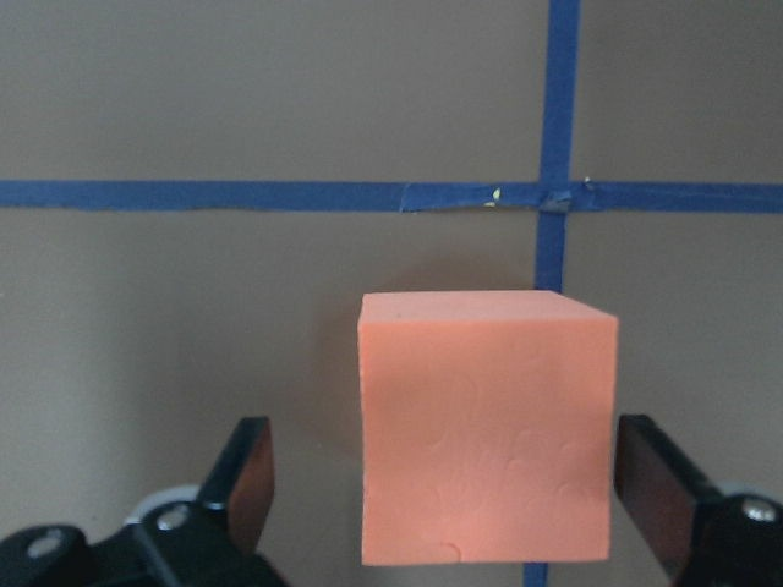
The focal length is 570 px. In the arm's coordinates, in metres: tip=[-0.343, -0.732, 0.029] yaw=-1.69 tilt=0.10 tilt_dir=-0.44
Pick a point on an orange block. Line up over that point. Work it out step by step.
Orange block: pixel (487, 385)
Where the gripper would land: (442, 430)
Offset right in the image ≈ 0.009 m
Offset up in the image ≈ 0.018 m
Image right, in the arm's axes = (cos(yaw), sin(yaw)) = (cos(-1.69), sin(-1.69)) = (-0.119, -0.993)
Image up, in the arm's axes = (-sin(yaw), cos(yaw)) = (0.993, -0.119)
Move = offset right * image right + offset up * image up = 0.009 * (-0.119, -0.993) + 0.018 * (0.993, -0.119) = (0.017, -0.011) m
Goal = tip + move = (-0.343, -0.732) + (0.017, -0.011) = (-0.326, -0.743) m
Length of the move = sqrt(0.017^2 + (-0.011)^2) = 0.02025 m
Lined up before the move (within 0.02 m)? 0.02025 >= 0.02, so no
